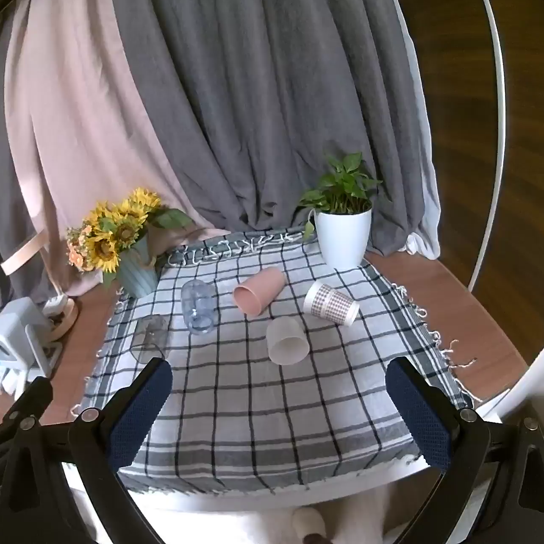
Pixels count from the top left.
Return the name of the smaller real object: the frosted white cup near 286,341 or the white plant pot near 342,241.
frosted white cup
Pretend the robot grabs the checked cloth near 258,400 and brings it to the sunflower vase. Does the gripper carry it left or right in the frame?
left
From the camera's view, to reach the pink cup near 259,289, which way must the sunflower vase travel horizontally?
right
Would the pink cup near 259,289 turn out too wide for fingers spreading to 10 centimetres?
No.
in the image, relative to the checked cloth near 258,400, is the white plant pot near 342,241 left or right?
right
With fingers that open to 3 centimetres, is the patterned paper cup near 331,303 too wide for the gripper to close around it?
Yes.
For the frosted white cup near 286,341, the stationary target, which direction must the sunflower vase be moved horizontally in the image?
right
